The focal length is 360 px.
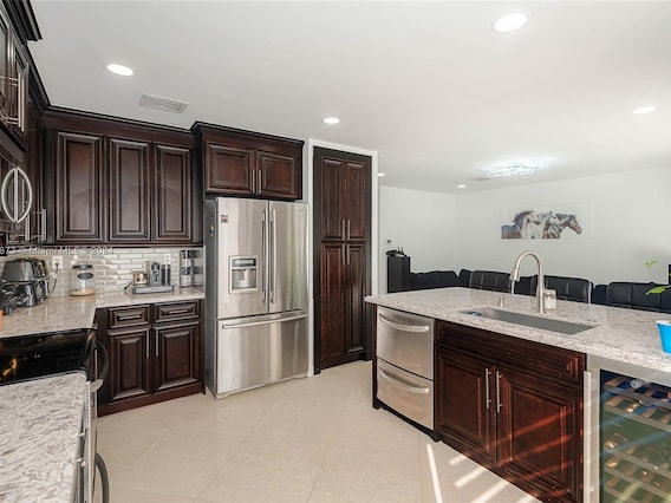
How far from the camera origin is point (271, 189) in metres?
3.64

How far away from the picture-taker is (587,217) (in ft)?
19.9

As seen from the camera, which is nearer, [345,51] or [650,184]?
[345,51]

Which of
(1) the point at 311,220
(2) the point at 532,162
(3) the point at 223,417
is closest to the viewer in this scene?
(3) the point at 223,417

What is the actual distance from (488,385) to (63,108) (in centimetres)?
372

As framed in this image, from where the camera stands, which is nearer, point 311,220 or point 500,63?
point 500,63

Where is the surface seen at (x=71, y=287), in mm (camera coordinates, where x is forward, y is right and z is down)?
(3237, -2346, 320)

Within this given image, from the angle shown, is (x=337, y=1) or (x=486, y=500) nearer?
(x=337, y=1)

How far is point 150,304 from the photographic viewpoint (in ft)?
10.1

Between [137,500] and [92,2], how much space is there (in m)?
2.49

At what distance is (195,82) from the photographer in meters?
2.43

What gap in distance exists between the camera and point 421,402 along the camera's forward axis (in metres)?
2.56

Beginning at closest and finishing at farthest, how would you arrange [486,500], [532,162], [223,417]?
[486,500]
[223,417]
[532,162]

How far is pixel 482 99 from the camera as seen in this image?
2.74 metres

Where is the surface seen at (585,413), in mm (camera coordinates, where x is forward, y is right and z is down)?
(1653, 1158, 752)

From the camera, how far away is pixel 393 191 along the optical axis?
23.5 feet

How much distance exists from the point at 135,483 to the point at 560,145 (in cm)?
492

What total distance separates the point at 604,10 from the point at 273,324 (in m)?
3.16

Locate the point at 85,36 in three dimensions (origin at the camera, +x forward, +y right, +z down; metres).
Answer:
(1.91, -1.31, -1.13)

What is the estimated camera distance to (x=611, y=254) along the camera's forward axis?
19.1 feet

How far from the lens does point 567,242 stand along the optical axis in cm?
634

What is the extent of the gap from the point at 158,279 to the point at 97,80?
1760mm

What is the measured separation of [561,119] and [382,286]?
4460 mm
